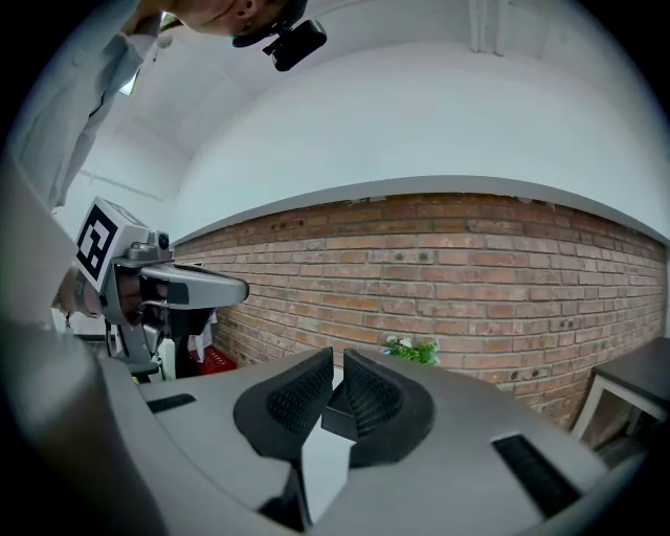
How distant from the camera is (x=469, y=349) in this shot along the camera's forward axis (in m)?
0.41

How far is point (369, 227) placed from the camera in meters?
0.62

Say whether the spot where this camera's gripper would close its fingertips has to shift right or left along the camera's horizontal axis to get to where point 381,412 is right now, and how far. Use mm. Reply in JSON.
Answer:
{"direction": "right", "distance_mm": 30}

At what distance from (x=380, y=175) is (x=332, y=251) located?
13.80 inches

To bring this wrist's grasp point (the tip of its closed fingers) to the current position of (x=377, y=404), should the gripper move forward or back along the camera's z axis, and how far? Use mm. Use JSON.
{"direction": "back", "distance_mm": 38}

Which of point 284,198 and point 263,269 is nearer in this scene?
point 284,198

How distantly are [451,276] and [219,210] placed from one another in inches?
51.73

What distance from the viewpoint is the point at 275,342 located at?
722 mm

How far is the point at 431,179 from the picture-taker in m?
0.42

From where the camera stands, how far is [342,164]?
0.53m

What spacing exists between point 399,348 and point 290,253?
0.62 metres

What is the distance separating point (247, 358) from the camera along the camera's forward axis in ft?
2.60

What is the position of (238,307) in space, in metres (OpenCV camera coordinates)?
(-0.622, 0.237, 0.879)

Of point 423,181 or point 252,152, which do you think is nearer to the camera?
point 423,181

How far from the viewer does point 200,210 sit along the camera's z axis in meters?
1.04

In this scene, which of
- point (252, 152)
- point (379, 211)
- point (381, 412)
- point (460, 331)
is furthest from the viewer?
point (252, 152)

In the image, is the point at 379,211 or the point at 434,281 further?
the point at 379,211

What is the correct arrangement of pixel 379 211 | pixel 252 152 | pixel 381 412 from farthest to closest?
pixel 252 152
pixel 379 211
pixel 381 412

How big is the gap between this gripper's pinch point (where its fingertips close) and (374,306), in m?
0.49

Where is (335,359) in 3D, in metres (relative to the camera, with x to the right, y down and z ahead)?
(-0.008, 0.369, 0.592)

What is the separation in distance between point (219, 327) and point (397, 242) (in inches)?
49.80

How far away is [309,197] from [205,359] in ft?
3.88

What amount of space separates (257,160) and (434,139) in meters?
0.91

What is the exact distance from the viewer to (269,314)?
762 millimetres

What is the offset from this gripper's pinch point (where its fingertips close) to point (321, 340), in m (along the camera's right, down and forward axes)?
(-0.059, 0.247, 0.521)

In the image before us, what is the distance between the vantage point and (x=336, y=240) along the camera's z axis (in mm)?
667

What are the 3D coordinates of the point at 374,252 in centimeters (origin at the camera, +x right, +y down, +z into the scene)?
(14.1, -6.4, 59.5)
